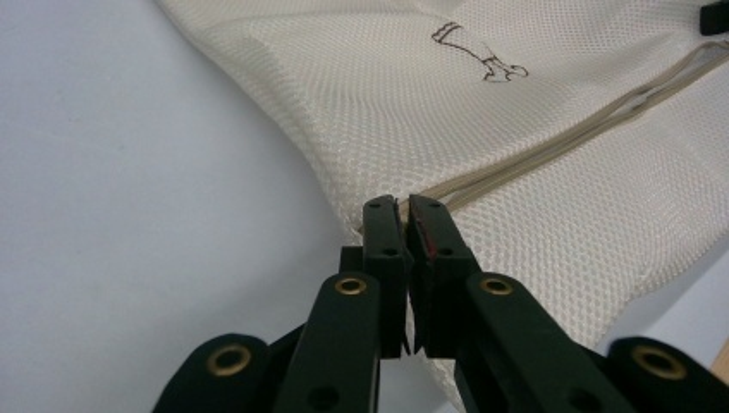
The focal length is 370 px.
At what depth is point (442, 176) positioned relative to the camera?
0.163m

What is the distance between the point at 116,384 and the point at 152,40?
217mm

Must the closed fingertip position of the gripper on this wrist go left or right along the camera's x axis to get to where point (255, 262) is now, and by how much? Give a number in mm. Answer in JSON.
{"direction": "left", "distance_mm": 62}

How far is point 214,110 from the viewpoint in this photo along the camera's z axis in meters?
0.228

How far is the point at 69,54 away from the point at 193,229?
0.153 m

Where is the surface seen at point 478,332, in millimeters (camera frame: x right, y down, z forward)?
(20, 22, 66)

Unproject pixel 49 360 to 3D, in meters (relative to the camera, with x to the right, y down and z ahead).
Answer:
(-0.122, 0.059, 0.144)

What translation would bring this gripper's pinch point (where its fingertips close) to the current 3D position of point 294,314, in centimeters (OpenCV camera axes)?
(-4.1, 4.1, 5.7)

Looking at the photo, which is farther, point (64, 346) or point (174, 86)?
point (174, 86)

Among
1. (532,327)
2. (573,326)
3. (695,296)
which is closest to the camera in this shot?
(532,327)

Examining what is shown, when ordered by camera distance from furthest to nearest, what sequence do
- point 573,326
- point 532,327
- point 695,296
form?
point 695,296
point 573,326
point 532,327

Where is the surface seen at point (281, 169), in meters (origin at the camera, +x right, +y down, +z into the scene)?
(-0.048, -0.021, 0.213)

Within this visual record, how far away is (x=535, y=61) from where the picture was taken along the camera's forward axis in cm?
27.4

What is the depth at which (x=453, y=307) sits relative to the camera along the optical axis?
3.08 inches

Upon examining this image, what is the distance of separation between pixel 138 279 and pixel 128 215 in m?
0.035

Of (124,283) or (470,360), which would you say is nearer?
(470,360)

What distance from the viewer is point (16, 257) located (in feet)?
0.530

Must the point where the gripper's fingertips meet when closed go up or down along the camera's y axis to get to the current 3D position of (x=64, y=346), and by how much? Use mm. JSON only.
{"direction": "down", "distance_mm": 48}

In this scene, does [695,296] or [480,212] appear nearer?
[480,212]

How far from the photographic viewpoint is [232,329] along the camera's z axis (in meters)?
0.162

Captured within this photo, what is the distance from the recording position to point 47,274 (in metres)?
0.160

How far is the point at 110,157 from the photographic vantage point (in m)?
0.197

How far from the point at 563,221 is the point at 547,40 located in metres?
0.178

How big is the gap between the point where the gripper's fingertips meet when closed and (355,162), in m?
0.051

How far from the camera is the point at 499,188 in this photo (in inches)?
6.86

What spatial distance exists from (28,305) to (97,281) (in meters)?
0.025

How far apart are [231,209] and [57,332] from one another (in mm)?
86
